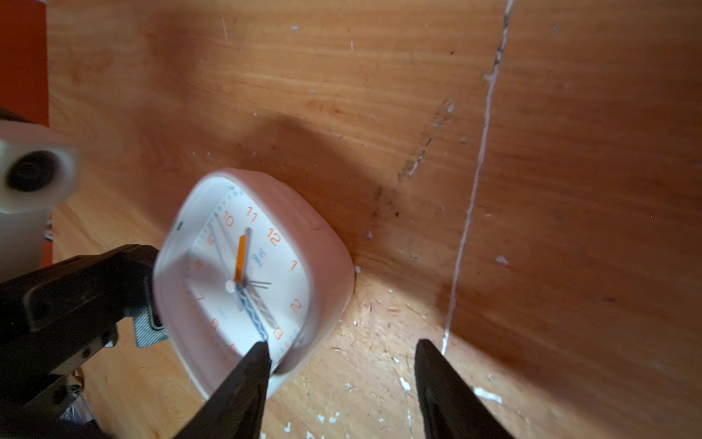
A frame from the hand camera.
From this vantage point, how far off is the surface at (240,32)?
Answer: about 15.8 centimetres
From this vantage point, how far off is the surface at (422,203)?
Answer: about 11.0 centimetres
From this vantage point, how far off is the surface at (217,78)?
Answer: about 17.2 centimetres
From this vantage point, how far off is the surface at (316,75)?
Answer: about 13.2 centimetres
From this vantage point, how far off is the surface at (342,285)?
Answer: about 11.8 centimetres
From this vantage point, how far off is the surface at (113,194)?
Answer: about 27.5 centimetres
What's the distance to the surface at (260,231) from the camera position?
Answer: about 13.1 centimetres
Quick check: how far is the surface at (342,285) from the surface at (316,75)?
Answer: about 10.3 centimetres
